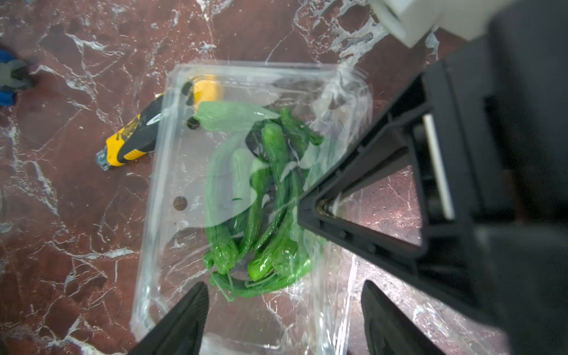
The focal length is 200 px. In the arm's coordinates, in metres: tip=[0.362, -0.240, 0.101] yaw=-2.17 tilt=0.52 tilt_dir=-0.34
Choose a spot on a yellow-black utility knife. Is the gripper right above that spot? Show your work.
Yellow-black utility knife: pixel (133, 142)
Spot straight below the gripper: (293, 253)
Gap right in the picture ≈ -0.152 m
Gap up in the picture ≈ 0.085 m
Picture right, in the arm's axes = (cos(yaw), sin(yaw)) = (cos(-2.17), sin(-2.17)) = (-0.564, -0.826)
Picture up, in the arm's axes = (-sin(yaw), cos(yaw)) = (0.826, -0.564)
Move = gap right * picture right + gap up * picture up = -0.152 * (-0.564, -0.826) + 0.085 * (0.826, -0.564) = (0.156, 0.078) m
Goal = tip + move = (0.362, -0.240) + (0.156, 0.078) = (0.518, -0.162) m
Length of the move = sqrt(0.156^2 + 0.078^2) = 0.174 m
Lined up (within 0.02 m)? 0.174 >= 0.02, so no
